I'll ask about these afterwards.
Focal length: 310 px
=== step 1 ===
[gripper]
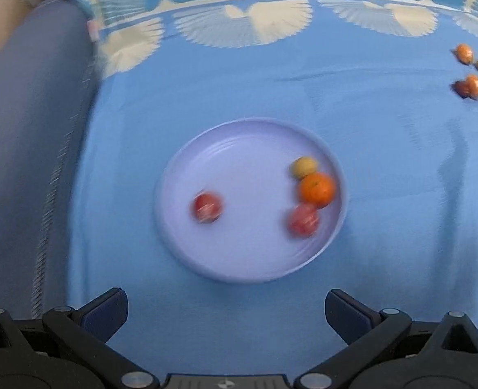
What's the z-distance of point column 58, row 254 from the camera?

Roughly 30.2 cm.

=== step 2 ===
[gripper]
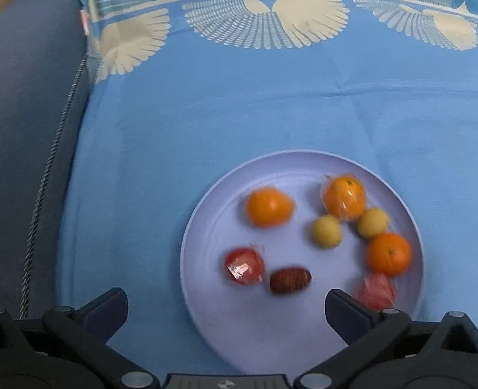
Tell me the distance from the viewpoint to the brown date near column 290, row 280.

About 22.0 cm.

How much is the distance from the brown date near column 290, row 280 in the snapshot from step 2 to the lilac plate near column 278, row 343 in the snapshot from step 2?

That's roughly 5.0 cm.

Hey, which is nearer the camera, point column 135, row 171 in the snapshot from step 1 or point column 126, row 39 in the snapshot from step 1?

Point column 135, row 171 in the snapshot from step 1 is the nearer one.

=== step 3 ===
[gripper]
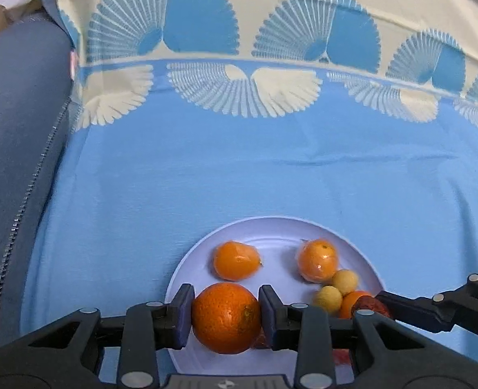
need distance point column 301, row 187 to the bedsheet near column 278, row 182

It's about 2.9 cm.

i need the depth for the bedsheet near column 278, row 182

36.5 cm, roughly.

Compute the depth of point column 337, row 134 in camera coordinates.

43.7 cm.

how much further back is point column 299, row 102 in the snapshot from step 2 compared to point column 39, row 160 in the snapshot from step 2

By about 7.2 cm.

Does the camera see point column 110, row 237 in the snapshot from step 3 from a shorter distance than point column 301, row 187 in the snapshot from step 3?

yes

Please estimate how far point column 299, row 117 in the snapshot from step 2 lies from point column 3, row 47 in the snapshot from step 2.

Somewhere around 37.3 cm.

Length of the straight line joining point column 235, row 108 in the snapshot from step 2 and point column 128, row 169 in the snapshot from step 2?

Straight line: 13.9 cm.

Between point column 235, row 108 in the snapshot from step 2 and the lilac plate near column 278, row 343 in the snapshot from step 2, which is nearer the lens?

The lilac plate near column 278, row 343 in the snapshot from step 2 is in front.

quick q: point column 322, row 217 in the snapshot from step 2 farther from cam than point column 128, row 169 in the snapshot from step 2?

no

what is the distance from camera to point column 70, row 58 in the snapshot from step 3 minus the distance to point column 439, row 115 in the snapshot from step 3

I'd say -11.4 cm.

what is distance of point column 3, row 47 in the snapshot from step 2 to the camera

Point column 3, row 47 in the snapshot from step 2 sits about 25.6 cm away.

